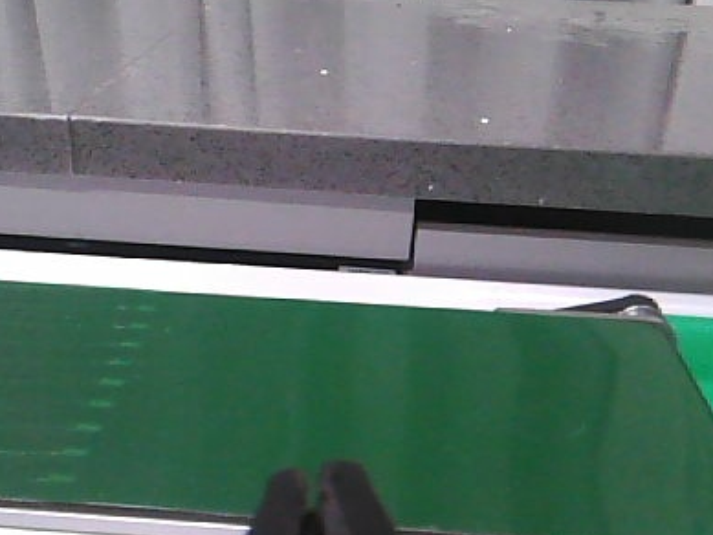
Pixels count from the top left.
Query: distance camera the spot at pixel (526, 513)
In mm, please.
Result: 286
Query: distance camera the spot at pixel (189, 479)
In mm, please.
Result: 291
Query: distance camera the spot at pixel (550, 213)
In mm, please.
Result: 595
